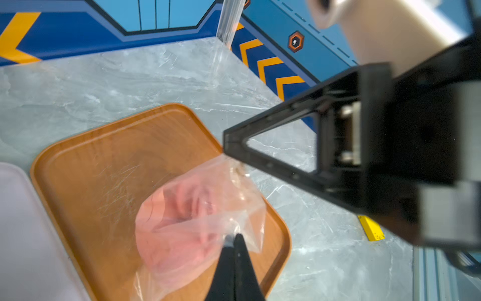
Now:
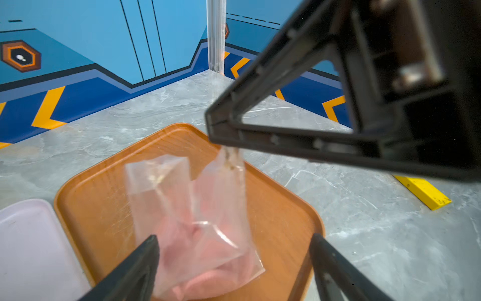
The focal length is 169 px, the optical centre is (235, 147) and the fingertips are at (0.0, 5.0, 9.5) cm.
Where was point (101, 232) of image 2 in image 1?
[86, 215]
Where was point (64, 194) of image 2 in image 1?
[42, 163]
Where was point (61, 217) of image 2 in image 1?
[40, 192]
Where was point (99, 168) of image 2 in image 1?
[83, 138]
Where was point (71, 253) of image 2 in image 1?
[53, 234]
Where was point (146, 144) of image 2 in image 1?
[139, 120]
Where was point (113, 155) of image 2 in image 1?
[102, 126]
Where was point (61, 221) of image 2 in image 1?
[40, 196]
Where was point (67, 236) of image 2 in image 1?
[48, 214]
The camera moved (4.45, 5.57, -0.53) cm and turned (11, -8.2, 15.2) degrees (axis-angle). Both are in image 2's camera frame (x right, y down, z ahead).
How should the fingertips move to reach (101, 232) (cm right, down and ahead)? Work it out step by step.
Match in image 1: (86, 215)
Lens distortion: small
With the camera's turn undone = (86, 215) rotated by (-11, 8.2, -15.2) degrees = (136, 282)
Parallax in y = 282 - 232 = 50 px
Pixels from centre = 282 - 147 = 135 px
Depth = (focal length * move down - pixels from centre * move ahead) / parallax = (169 * 5.57 - 135 * (-0.53)) / 50 = (941.33 - (-71.55)) / 50 = 1012.88 / 50 = 20.3 cm
Right of the camera ~ -16.1 cm
Down from the camera ~ 9.6 cm
Offset = (right, down, depth) - fingertips = (-16.1, 9.6, 20.3) - (0.0, 5.0, 9.5) = (-16.1, 4.6, 10.8) cm
Is that point where the fingertips would close? no
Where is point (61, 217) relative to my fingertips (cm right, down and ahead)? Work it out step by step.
Match in image 1: (40, 192)
Lens distortion: small
With the camera's turn undone = (40, 192) rotated by (-11, 8.2, -15.2) degrees = (95, 266)
Parallax in y = 266 - 217 = 49 px
Pixels from centre = 266 - 147 = 119 px
Depth = (focal length * move down - pixels from centre * move ahead) / parallax = (169 * 5.57 - 119 * (-0.53)) / 49 = (941.33 - (-63.07)) / 49 = 1004.4 / 49 = 20.5 cm
Right of the camera ~ -21.2 cm
Down from the camera ~ 7.9 cm
Offset = (right, down, depth) - fingertips = (-21.2, 7.9, 20.5) - (0.0, 5.0, 9.5) = (-21.2, 2.9, 11.0) cm
Is that point where the fingertips would close? no
